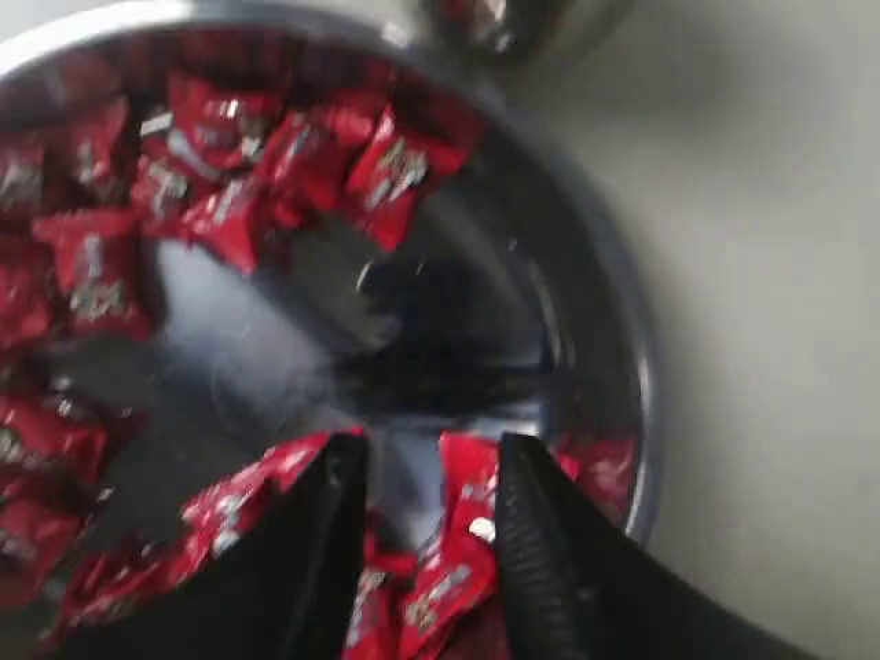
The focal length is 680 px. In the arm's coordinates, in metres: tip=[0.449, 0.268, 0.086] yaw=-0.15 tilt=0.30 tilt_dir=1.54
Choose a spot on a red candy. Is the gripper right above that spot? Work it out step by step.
Red candy: pixel (96, 244)
Going straight down, the gripper lands at: (441, 382)
Gap right in the image ≈ -0.102 m
Gap up in the image ≈ 0.041 m
Image right, in the arm's axes = (cos(yaw), sin(yaw)) = (cos(-0.15), sin(-0.15)) = (0.989, -0.149)
Image up, in the arm's axes = (-sin(yaw), cos(yaw)) = (0.149, 0.989)
Move = gap right × image right + gap up × image up = -0.102 × (0.989, -0.149) + 0.041 × (0.149, 0.989) = (-0.095, 0.056) m
New position = tip + move = (0.449, 0.268) + (-0.095, 0.056) = (0.354, 0.324) m
Length of the move = √((-0.095)² + 0.056²) = 0.110 m
Lined up (within 0.02 m)? 0.110 ≥ 0.02, so no
